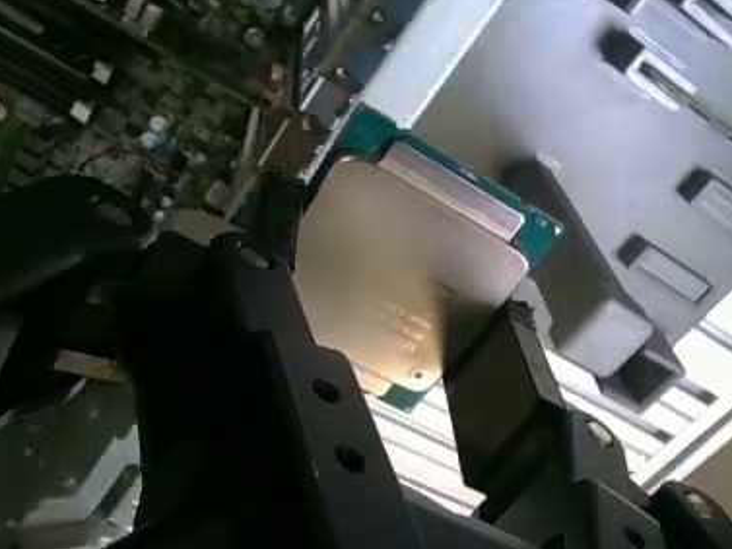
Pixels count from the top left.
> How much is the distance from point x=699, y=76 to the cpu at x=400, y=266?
11.8 in.
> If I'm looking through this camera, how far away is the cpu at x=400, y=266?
5.6 in.
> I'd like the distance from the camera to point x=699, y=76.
14.9 in.
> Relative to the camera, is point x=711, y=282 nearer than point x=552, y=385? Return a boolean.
False
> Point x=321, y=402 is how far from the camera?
3.3 in.
